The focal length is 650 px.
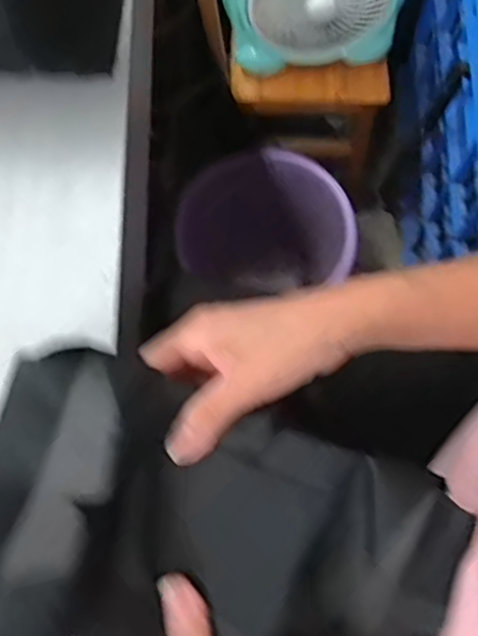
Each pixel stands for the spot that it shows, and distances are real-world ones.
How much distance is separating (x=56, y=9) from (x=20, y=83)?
8.9 cm

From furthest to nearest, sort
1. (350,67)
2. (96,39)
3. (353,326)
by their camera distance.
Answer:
(350,67) > (96,39) > (353,326)

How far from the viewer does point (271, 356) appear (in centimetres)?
39.1

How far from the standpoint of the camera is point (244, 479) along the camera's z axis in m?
0.408

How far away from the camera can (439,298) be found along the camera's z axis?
1.317ft

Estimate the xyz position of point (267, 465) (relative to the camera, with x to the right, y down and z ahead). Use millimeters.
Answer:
(17, 82, 408)

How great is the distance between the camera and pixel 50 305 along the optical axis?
0.507 m

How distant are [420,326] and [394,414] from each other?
0.142 meters

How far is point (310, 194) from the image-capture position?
1.033 meters

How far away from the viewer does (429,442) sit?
0.534 metres

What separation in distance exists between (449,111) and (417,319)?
0.623 metres

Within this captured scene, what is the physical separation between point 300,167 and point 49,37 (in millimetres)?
574

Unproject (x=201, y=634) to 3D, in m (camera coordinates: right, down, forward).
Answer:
(-0.021, 0.171, 0.406)

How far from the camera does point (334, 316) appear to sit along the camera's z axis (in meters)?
0.391

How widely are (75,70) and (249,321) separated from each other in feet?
0.934

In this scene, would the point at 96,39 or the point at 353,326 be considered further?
the point at 96,39

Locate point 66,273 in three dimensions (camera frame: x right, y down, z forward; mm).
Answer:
(-133, -37, 510)

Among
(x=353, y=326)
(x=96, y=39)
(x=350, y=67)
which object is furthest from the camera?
(x=350, y=67)

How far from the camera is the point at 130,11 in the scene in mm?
556

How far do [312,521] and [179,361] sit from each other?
0.393ft

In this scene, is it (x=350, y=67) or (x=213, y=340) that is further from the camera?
(x=350, y=67)

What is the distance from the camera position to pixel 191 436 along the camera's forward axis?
403 millimetres
